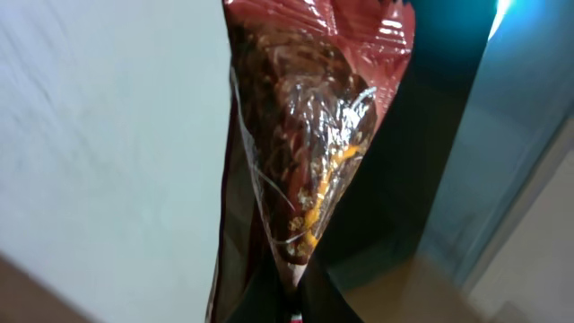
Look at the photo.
does the spot at pixel <186, 222> exceed 63 cm in distance from the camera
no
From the camera, how far is the spot at pixel <214, 126> in cm?
34.1 cm
For the spot at pixel <171, 120> and the spot at pixel <78, 308>, whose distance to the camera is larger?
the spot at pixel <78, 308>
How far does the spot at pixel <131, 191> lie from the point of view of this shot in cm?
34.5 cm
What distance separates the spot at pixel <30, 224> from the camera in cm?
31.7 cm
What's the camera depth reading for the spot at pixel <143, 107> in cm?
29.3 cm
